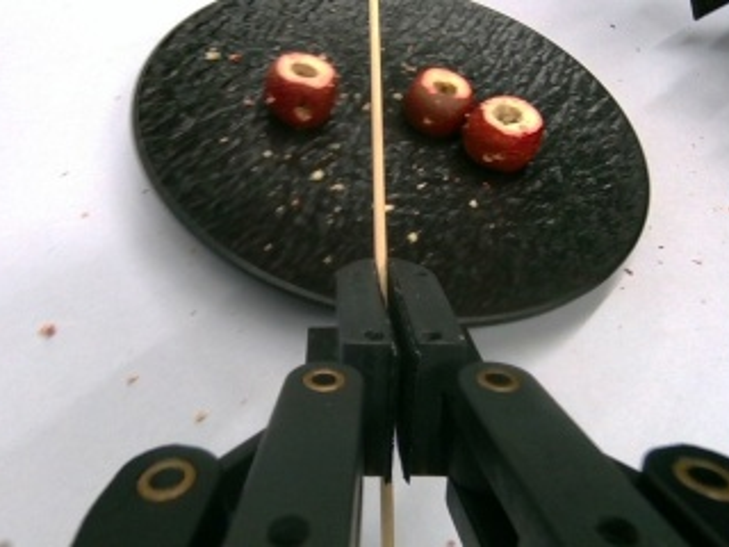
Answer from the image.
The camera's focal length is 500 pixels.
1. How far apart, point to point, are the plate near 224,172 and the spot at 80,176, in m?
approx 0.059 m
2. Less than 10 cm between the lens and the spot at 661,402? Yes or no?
no
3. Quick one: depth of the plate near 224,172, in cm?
Maybe 17.7 cm.
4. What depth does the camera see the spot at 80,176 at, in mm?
Close to 184 mm.
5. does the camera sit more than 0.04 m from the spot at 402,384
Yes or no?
yes
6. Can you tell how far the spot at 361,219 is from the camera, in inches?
7.1 in from the camera.
